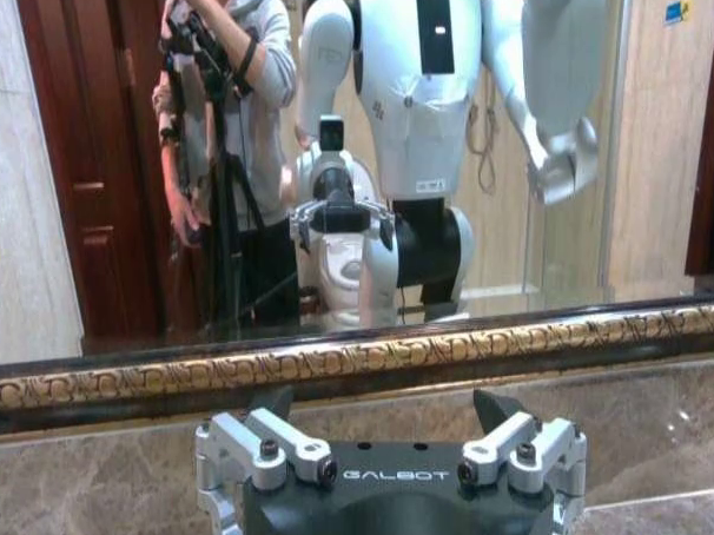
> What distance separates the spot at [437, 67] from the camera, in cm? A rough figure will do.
Estimated at 75 cm.
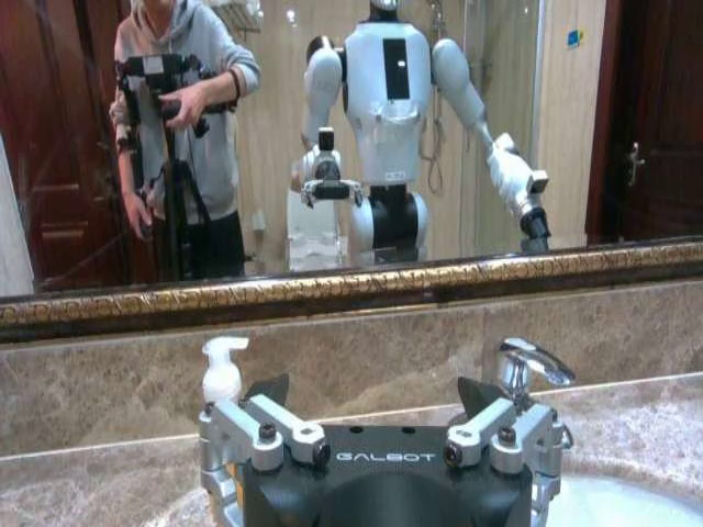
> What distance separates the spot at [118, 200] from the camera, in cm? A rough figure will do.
Estimated at 154 cm.
